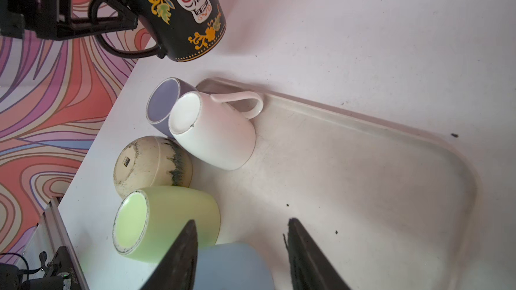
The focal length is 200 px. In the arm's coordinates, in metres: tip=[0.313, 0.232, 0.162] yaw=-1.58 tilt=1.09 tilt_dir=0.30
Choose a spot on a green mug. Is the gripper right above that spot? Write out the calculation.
Green mug: pixel (155, 211)
Where the gripper would land: (309, 235)
Offset right in the image ≈ -0.127 m
Offset up in the image ≈ 0.022 m
Image right, in the arm's axes = (cos(yaw), sin(yaw)) = (cos(-1.58), sin(-1.58)) = (-0.009, -1.000)
Image up, in the arm's axes = (-sin(yaw), cos(yaw)) = (1.000, -0.009)
Move = offset right · image right + offset up · image up = -0.127 · (-0.009, -1.000) + 0.022 · (1.000, -0.009) = (0.023, 0.127) m
New position = tip + move = (0.313, 0.232) + (0.023, 0.127) = (0.336, 0.359) m
Distance to move = √(0.023² + 0.127²) = 0.129 m
Lined up (within 0.02 m)? 0.129 ≥ 0.02, so no
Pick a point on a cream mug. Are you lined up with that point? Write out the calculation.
Cream mug: pixel (214, 131)
Where the gripper would land: (309, 235)
Offset right in the image ≈ -0.068 m
Offset up in the image ≈ 0.096 m
Image right, in the arm's axes = (cos(yaw), sin(yaw)) = (cos(-1.58), sin(-1.58)) = (-0.009, -1.000)
Image up, in the arm's axes = (-sin(yaw), cos(yaw)) = (1.000, -0.009)
Move = offset right · image right + offset up · image up = -0.068 · (-0.009, -1.000) + 0.096 · (1.000, -0.009) = (0.097, 0.067) m
New position = tip + move = (0.313, 0.232) + (0.097, 0.067) = (0.410, 0.299) m
Distance to move = √(0.097² + 0.067²) = 0.118 m
Lined up (within 0.02 m)? 0.118 ≥ 0.02, so no
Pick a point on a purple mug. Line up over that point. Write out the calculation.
Purple mug: pixel (173, 87)
Where the gripper would land: (309, 235)
Offset right in the image ≈ -0.142 m
Offset up in the image ≈ 0.182 m
Image right, in the arm's axes = (cos(yaw), sin(yaw)) = (cos(-1.58), sin(-1.58)) = (-0.009, -1.000)
Image up, in the arm's axes = (-sin(yaw), cos(yaw)) = (1.000, -0.009)
Move = offset right · image right + offset up · image up = -0.142 · (-0.009, -1.000) + 0.182 · (1.000, -0.009) = (0.183, 0.140) m
New position = tip + move = (0.313, 0.232) + (0.183, 0.140) = (0.496, 0.372) m
Distance to move = √(0.183² + 0.140²) = 0.230 m
Lined up to begin with (within 0.02 m)? 0.230 ≥ 0.02, so no
